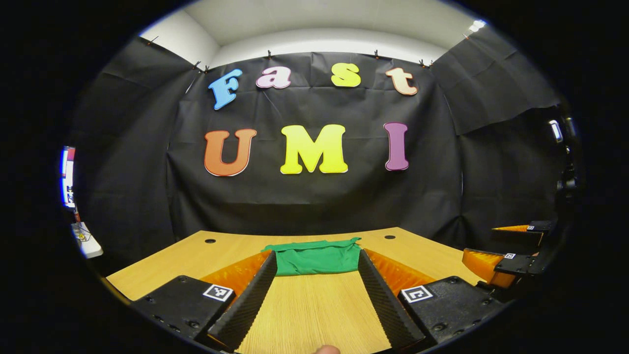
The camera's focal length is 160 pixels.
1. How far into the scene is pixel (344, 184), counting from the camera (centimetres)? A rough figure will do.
74 centimetres
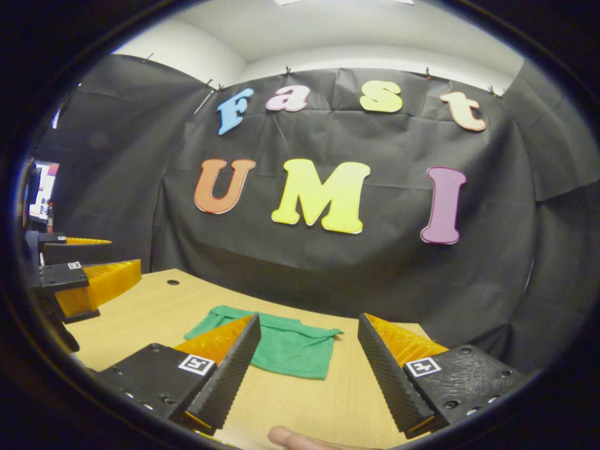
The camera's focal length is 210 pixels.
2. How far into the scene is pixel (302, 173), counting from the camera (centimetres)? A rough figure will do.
80 centimetres
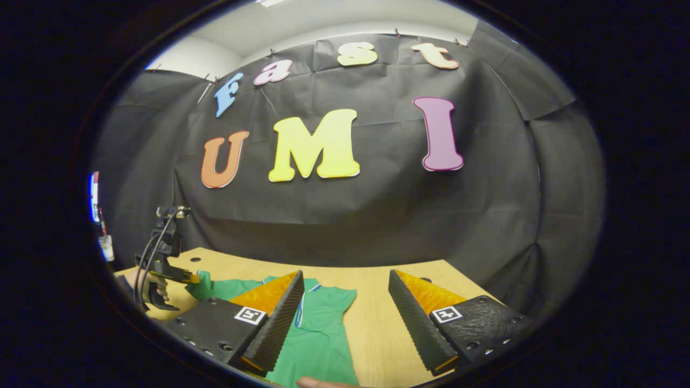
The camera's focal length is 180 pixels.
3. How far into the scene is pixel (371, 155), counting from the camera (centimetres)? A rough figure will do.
56 centimetres
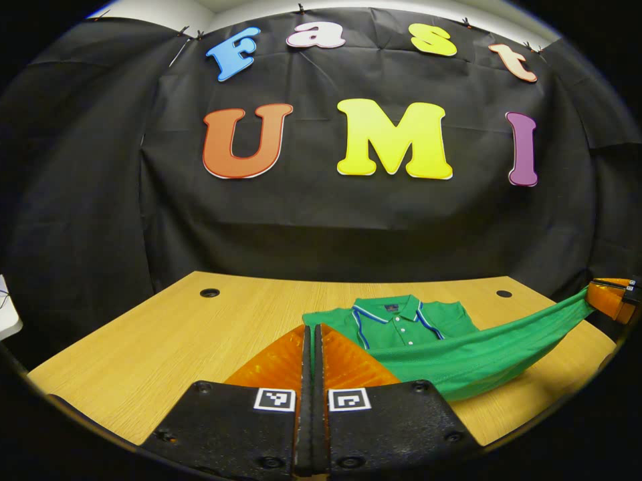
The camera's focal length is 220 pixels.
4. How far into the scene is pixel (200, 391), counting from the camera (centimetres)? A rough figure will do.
6 centimetres
